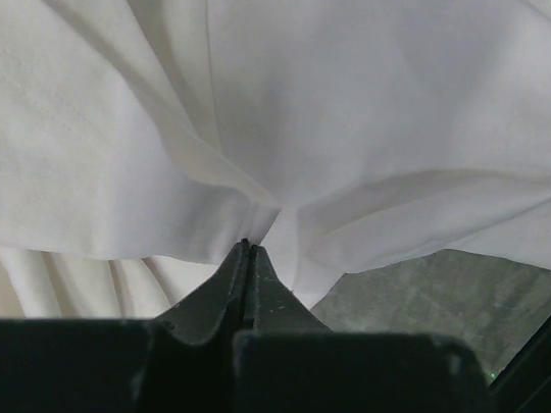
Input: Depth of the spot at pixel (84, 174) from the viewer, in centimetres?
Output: 13.8
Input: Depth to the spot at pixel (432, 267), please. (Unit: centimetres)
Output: 19.5
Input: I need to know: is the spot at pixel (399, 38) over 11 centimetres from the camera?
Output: yes
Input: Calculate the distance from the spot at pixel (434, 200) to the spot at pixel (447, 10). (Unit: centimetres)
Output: 6.9
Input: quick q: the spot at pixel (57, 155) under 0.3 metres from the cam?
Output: yes
